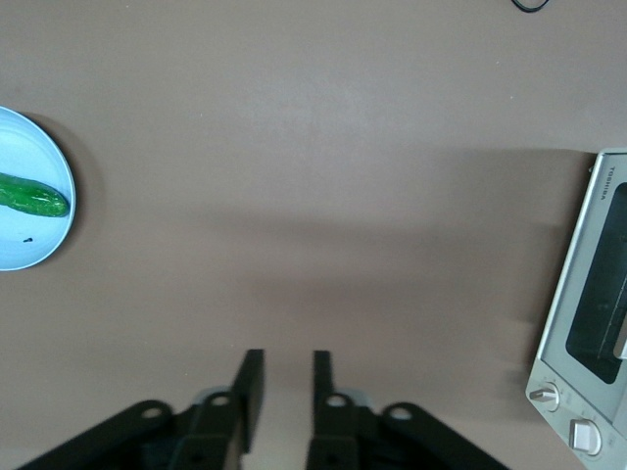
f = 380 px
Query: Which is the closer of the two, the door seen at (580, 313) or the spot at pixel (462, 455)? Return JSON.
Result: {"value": "spot at pixel (462, 455)"}
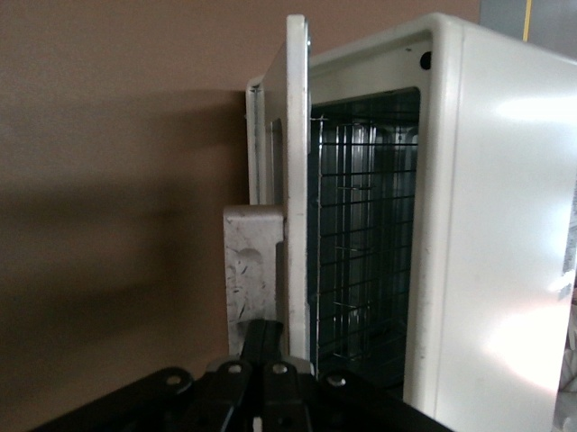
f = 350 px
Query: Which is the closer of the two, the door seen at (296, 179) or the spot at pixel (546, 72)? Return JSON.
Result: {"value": "door seen at (296, 179)"}
